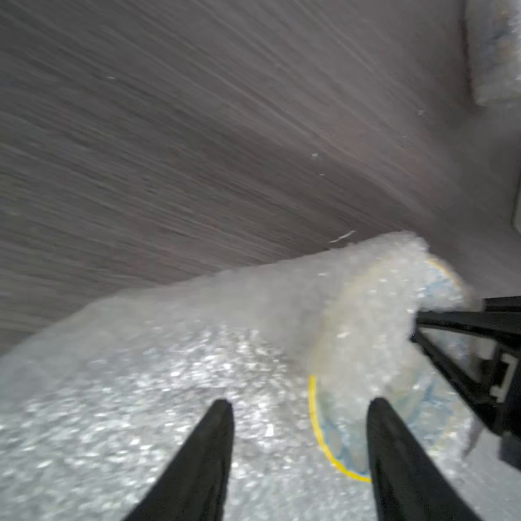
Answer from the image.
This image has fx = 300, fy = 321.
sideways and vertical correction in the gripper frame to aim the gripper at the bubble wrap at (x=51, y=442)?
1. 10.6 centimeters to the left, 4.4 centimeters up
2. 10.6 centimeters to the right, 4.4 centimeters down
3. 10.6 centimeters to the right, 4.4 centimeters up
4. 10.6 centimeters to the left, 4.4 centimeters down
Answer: 4.
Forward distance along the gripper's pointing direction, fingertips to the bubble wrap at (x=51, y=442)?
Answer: 2.0 centimeters
